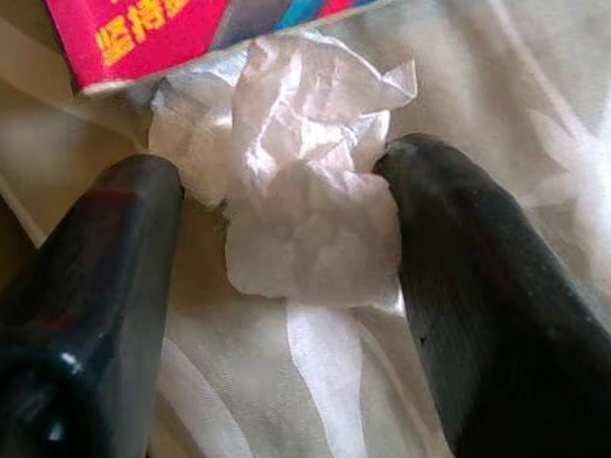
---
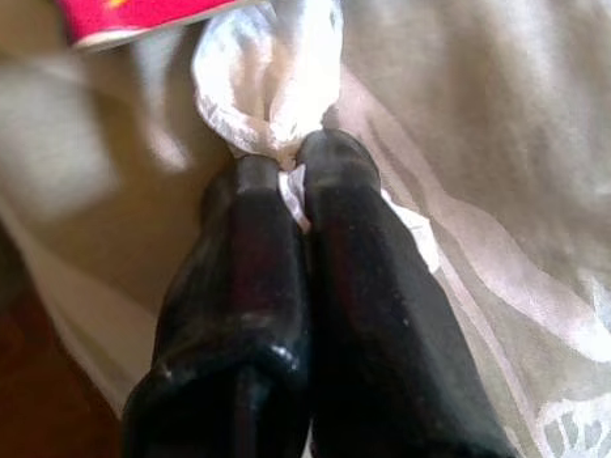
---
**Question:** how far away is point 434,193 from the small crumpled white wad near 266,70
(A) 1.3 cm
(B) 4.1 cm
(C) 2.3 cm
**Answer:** (B) 4.1 cm

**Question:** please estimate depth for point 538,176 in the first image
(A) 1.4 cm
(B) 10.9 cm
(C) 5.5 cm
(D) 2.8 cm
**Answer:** (B) 10.9 cm

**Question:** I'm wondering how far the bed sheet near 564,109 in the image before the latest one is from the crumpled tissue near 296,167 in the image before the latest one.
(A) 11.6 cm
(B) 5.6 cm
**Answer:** (B) 5.6 cm

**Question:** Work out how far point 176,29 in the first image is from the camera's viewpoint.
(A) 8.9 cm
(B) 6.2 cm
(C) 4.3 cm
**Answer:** (A) 8.9 cm

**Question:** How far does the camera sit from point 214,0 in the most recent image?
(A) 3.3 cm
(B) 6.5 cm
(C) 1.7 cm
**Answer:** (B) 6.5 cm

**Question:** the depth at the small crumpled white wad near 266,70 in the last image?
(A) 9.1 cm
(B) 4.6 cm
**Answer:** (A) 9.1 cm

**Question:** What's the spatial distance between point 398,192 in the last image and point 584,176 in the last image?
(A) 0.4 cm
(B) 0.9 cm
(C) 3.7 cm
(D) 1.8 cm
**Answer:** (C) 3.7 cm

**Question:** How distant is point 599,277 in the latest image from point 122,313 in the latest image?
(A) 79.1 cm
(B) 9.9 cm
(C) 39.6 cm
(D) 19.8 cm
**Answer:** (B) 9.9 cm

